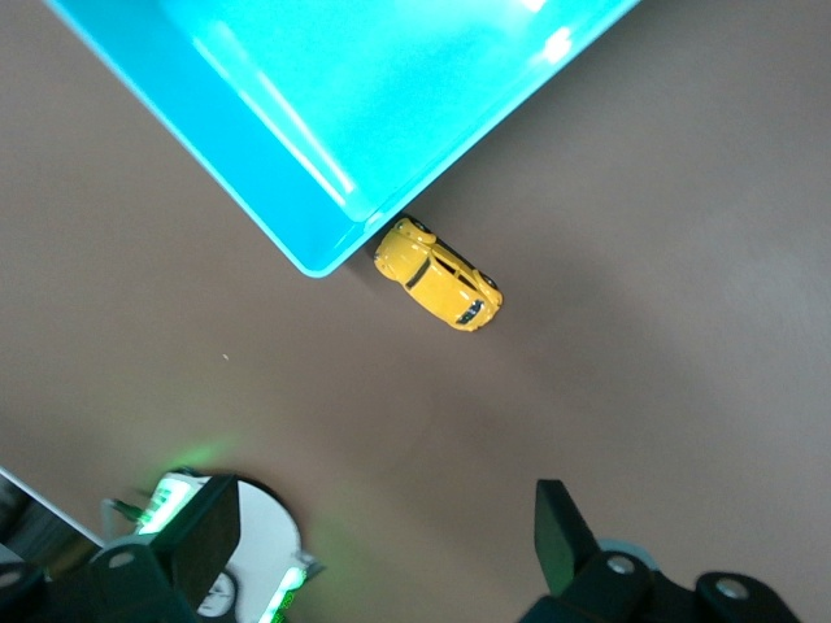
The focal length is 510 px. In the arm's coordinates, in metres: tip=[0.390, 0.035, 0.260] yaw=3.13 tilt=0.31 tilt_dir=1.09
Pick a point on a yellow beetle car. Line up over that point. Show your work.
Yellow beetle car: at (460, 295)
Going straight down, the gripper lands at: (449, 289)
Error right in the image ~ 0.008 m
Error up in the image ~ -0.005 m
Image right, in the arm's axes = (cos(yaw), sin(yaw)) = (cos(3.13), sin(3.13)) = (-1.000, 0.012)
Image up, in the arm's axes = (-sin(yaw), cos(yaw)) = (-0.012, -1.000)
Move = error right * image right + error up * image up = 0.008 * (-1.000, 0.012) + (-0.005) * (-0.012, -1.000) = (-0.008, 0.005) m
Target = tip + move = (0.390, 0.035) + (-0.008, 0.005) = (0.382, 0.040) m
Length of the move = sqrt((-0.008)**2 + 0.005**2) = 0.009 m
Lined up to begin with (within 0.02 m)? 0.009 < 0.02, so yes
